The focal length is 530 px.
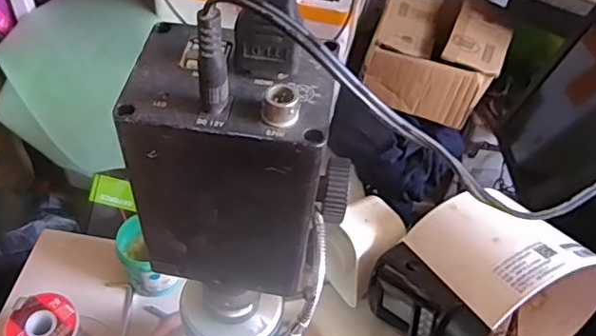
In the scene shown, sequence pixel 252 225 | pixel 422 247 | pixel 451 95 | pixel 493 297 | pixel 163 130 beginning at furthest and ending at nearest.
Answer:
pixel 451 95 > pixel 422 247 > pixel 493 297 > pixel 252 225 > pixel 163 130

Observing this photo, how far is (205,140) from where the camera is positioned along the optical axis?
158 mm

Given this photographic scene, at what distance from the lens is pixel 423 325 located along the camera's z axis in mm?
457

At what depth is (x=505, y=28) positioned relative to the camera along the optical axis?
40.49 inches

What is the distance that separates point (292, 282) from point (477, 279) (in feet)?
0.816

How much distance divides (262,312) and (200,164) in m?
0.141

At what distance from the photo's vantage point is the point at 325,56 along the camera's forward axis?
122 millimetres

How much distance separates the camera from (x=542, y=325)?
1.659ft

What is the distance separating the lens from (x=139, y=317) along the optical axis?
50.9 centimetres

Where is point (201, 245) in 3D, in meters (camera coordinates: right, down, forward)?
(-0.038, 0.030, 0.203)

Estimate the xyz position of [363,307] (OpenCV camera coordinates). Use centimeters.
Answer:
(6.1, 13.6, 52.1)

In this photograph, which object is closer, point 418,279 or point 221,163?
point 221,163

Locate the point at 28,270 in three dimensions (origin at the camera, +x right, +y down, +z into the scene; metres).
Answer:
(-0.291, 0.111, 0.529)

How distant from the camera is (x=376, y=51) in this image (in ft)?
3.123

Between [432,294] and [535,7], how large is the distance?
681mm

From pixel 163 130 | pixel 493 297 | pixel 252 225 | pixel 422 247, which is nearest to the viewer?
pixel 163 130

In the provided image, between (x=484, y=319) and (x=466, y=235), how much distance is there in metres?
0.067

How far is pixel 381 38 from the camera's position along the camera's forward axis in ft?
3.186

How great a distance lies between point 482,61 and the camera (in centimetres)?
94.3

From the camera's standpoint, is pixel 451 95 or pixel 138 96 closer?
pixel 138 96

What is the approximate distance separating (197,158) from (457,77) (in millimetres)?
829

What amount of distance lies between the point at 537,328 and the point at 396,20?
0.665 m

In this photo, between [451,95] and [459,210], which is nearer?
[459,210]
